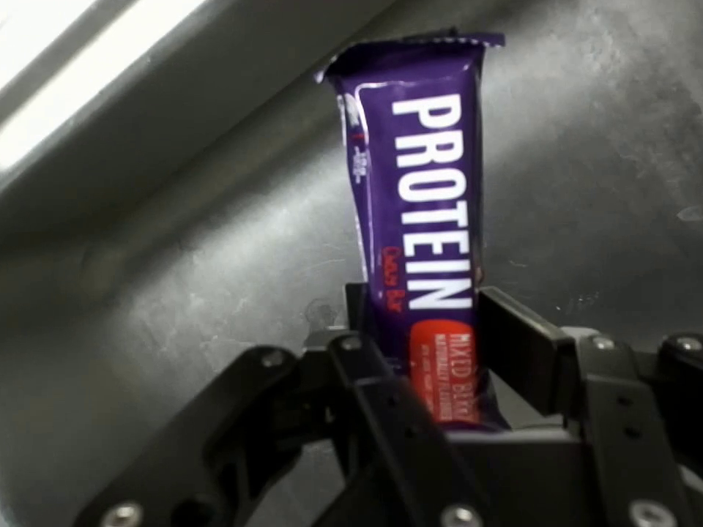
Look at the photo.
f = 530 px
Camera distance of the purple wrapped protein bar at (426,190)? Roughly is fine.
around 14 cm

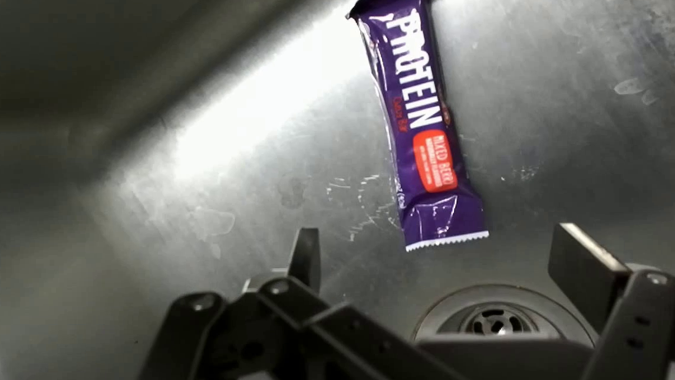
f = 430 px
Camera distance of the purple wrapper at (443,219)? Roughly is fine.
around 24 cm

